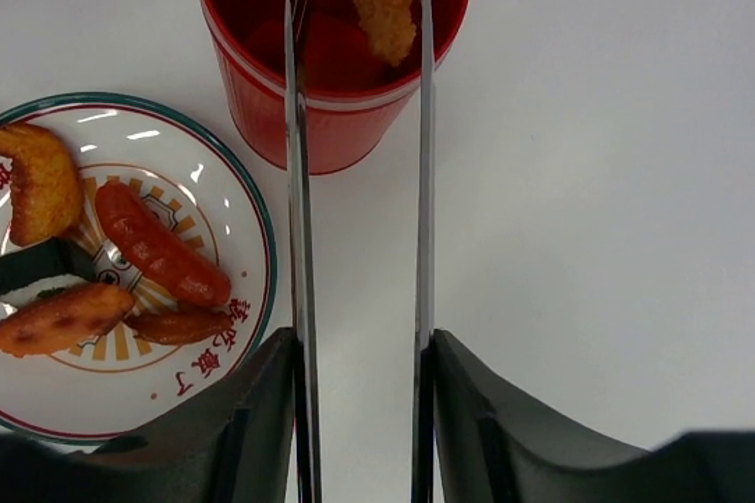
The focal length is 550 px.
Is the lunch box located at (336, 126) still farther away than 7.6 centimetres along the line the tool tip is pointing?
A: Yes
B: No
A
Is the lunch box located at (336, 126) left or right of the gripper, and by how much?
left by 1.2 centimetres
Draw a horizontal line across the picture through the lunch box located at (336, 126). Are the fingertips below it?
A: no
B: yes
B
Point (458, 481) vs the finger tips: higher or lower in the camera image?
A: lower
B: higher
A
